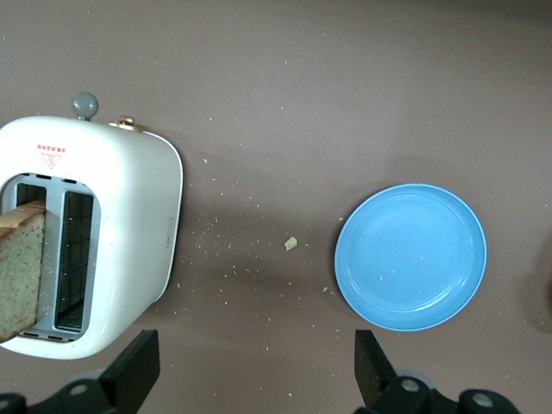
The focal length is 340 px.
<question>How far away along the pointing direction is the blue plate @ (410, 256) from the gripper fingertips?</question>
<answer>About 11.3 inches.</answer>
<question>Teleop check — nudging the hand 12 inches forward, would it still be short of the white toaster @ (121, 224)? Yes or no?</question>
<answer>No.</answer>
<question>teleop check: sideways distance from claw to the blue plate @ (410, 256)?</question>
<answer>Right 7.4 inches.</answer>
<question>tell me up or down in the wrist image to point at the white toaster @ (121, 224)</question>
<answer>Up.</answer>
